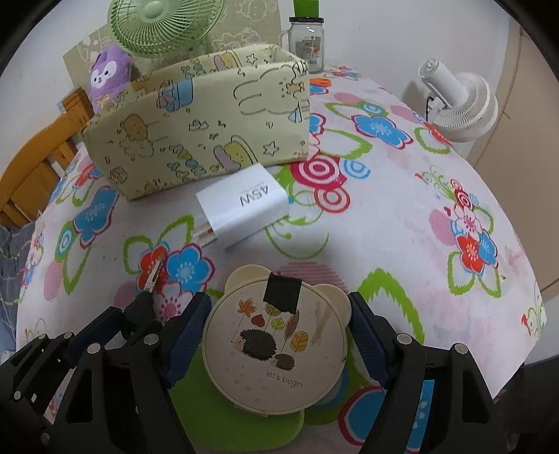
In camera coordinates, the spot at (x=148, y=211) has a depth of 179 mm.
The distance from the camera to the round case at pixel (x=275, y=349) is 94 mm.
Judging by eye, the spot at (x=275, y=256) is 147 mm from the camera.
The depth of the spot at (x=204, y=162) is 169 mm.
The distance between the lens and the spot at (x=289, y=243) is 152 mm.
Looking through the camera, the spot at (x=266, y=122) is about 147 mm away.
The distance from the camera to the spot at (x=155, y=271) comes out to 143 mm.
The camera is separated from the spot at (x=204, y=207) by 141 mm.
